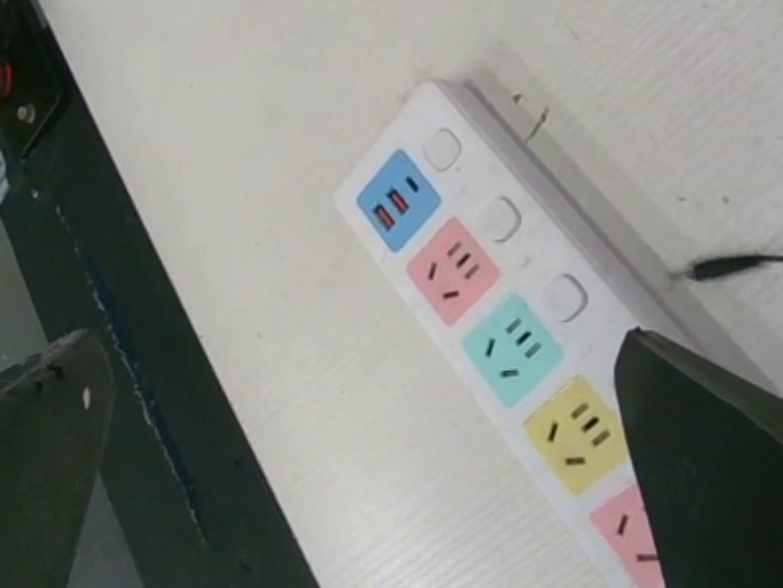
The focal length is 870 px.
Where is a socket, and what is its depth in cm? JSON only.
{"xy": [451, 268], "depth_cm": 36.0}
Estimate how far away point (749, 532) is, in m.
0.099
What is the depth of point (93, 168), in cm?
56.0
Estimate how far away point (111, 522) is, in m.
0.539
